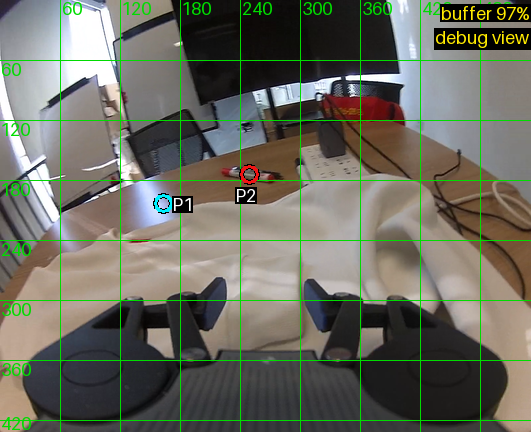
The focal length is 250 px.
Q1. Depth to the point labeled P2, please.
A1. Approx. 0.450 meters

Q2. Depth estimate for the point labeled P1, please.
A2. Approx. 0.456 meters

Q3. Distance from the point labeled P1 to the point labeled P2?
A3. Approx. 0.176 meters

